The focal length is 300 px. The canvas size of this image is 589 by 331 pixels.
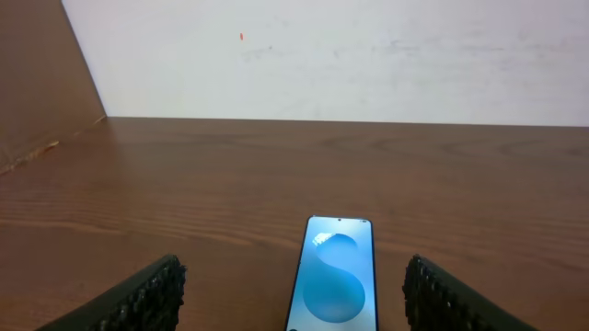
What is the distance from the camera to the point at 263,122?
62.6 cm

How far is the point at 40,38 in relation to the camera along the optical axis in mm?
535

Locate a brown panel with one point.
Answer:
(41,83)

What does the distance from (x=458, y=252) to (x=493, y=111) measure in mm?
379

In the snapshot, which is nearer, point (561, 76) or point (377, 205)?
point (377, 205)

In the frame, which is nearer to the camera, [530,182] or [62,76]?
[530,182]

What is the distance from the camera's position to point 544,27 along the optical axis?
0.484m

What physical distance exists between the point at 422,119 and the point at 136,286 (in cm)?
60.3

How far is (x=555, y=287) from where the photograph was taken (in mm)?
271

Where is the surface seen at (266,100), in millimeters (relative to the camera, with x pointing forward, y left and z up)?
(611, 62, 134)

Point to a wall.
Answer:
(322, 55)

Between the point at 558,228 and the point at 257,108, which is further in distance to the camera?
the point at 257,108

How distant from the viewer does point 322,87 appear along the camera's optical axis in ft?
1.906

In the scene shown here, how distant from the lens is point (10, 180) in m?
0.473

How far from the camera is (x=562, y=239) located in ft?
1.043

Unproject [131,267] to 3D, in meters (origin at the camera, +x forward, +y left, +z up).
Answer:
(0.313, 0.175, -0.107)

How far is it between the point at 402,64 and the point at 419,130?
4.89 inches

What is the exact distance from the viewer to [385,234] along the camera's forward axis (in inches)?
13.26

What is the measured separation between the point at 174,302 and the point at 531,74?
2.157 ft
